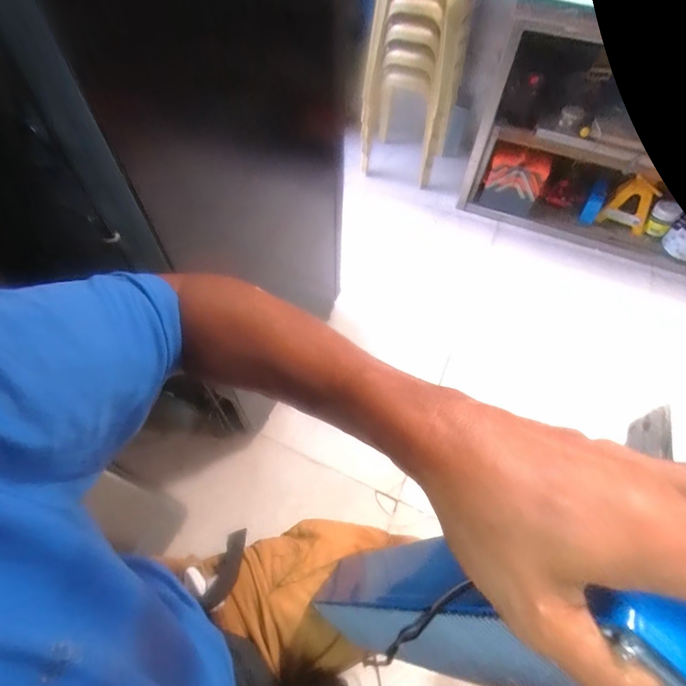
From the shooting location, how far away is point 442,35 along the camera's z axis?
1.148 metres

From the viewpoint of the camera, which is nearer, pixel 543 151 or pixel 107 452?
pixel 107 452

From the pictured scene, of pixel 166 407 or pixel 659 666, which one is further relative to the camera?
pixel 166 407

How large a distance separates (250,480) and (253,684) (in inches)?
26.02

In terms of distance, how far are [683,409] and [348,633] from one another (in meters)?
1.392

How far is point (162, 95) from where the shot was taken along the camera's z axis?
0.581 m

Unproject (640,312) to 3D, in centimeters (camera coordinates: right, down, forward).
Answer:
(104.2, -10.8, 134.7)

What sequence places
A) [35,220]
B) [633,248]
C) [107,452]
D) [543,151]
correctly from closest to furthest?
1. [107,452]
2. [35,220]
3. [543,151]
4. [633,248]

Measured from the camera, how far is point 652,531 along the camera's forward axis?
13.8 cm

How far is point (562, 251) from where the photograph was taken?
1422 millimetres

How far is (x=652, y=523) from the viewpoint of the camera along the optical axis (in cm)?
13.9

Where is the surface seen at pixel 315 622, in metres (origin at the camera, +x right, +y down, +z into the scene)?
(-0.031, 0.320, 0.441)

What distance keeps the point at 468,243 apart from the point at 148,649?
1.462m

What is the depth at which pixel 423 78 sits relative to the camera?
1.306m

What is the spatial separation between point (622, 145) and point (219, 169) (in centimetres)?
116.9

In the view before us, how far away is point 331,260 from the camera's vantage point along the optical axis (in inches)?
42.94

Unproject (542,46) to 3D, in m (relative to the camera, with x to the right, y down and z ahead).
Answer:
(0.535, -0.793, 1.031)

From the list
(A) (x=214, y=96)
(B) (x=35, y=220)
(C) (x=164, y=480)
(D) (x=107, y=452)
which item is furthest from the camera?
(C) (x=164, y=480)

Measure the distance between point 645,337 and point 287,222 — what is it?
128.3 centimetres

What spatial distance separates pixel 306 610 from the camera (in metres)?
0.439

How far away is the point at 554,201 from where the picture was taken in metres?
1.380

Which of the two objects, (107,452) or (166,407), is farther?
(166,407)

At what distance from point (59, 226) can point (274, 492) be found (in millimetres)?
760
